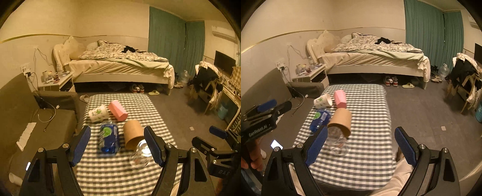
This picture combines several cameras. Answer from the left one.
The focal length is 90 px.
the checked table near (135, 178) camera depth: 21.6 centimeters
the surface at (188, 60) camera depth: 231.6 centimeters
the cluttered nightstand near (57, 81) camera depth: 92.1 centimeters
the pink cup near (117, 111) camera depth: 40.9 centimeters
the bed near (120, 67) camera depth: 135.5 centimeters
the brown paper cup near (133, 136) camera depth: 27.0 centimeters
